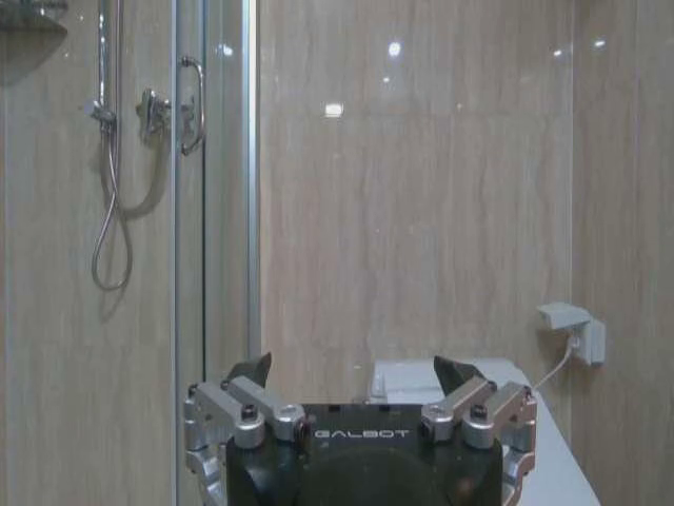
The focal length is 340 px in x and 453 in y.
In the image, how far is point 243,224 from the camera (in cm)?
107.1

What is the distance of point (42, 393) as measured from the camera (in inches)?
42.88

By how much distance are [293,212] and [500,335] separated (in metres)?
0.744

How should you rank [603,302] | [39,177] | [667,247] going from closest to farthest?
[667,247]
[603,302]
[39,177]

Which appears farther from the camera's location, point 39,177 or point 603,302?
point 39,177

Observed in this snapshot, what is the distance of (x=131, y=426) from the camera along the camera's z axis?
3.546 feet

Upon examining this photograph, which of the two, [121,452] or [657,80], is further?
[121,452]

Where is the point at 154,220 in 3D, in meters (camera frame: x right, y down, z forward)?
(-0.592, -0.089, 1.105)

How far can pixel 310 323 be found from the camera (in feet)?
3.671

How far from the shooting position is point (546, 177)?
1.114 m

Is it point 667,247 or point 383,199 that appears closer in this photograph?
point 667,247

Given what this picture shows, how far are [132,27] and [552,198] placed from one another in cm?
146.1

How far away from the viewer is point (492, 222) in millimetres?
1115

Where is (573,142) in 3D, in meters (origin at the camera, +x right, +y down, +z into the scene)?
(0.794, -0.286, 1.118)

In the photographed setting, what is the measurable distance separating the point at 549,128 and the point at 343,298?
81.4 cm

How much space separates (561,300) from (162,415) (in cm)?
129.4

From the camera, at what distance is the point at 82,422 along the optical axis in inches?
42.63

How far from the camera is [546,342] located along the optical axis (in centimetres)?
107.3

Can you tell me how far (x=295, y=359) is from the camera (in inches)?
43.72

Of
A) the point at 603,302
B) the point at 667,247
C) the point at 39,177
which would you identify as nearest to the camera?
the point at 667,247

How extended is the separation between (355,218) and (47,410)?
1.087 meters

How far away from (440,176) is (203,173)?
75.2 centimetres

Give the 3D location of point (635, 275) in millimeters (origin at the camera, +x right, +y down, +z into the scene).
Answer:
(814, 38, 905)
